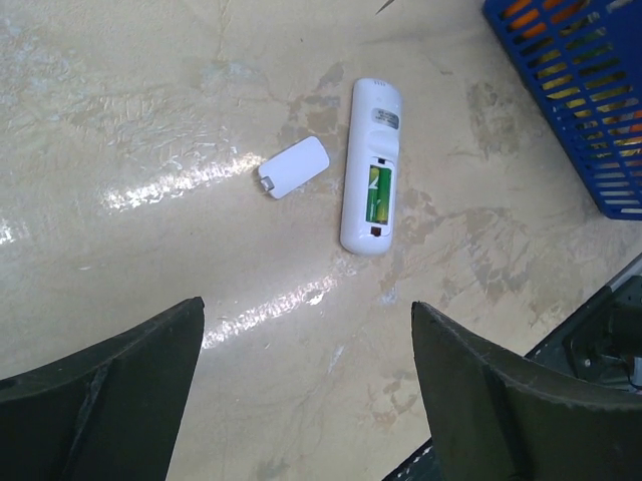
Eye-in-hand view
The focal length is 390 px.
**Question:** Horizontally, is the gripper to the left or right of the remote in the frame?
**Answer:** left

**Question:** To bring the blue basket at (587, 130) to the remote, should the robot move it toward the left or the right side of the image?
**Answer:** left

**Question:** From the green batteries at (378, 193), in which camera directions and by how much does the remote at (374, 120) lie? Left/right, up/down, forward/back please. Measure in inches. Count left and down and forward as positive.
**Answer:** [0.1, -2.3, 0.1]

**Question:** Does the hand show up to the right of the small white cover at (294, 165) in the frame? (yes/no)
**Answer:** yes

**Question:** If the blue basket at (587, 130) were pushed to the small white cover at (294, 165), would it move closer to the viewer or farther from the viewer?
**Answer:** closer

